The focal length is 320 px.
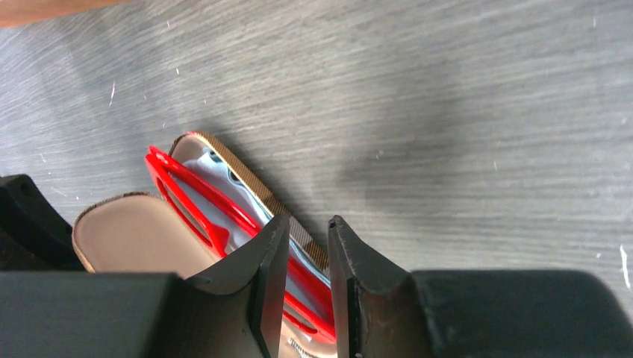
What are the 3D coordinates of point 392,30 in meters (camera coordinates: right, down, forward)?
(0.032, -0.061, 0.128)

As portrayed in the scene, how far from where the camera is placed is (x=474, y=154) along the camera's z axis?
0.417 ft

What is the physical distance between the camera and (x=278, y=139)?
0.176 m

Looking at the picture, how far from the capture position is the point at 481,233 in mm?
135

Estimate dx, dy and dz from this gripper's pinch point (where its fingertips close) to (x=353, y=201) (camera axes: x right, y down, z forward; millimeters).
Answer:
(24, -9, 14)

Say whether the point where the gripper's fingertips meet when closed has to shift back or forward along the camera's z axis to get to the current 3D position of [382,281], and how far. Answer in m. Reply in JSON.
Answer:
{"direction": "back", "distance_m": 0.075}

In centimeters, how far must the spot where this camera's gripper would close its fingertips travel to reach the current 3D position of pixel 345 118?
5.1

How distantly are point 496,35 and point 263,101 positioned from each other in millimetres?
109

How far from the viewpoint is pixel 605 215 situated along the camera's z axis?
111mm

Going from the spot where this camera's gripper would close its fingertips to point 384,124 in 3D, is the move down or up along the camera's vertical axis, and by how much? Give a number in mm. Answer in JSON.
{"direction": "up", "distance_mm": 44}

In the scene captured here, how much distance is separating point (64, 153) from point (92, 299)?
1.218 ft

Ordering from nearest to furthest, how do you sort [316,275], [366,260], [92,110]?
[366,260], [316,275], [92,110]

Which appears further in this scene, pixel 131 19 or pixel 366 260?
pixel 131 19

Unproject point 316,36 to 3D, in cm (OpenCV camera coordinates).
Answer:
(0.2, -6.7, 14.6)

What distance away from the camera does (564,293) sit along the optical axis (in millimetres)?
33

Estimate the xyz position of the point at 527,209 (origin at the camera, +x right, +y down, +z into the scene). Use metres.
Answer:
(0.083, 0.010, 0.123)

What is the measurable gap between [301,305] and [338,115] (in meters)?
0.099

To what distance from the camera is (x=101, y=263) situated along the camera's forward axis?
17.1 cm

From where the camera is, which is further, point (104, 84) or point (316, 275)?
point (104, 84)

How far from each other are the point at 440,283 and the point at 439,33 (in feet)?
0.376

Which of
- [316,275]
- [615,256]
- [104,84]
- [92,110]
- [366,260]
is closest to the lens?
[366,260]

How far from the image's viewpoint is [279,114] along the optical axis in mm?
170

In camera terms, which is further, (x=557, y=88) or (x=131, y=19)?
(x=131, y=19)

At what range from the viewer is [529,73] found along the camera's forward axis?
0.360 ft

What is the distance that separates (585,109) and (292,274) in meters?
0.138

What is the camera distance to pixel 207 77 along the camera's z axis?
189mm

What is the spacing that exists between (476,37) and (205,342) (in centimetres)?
12.6
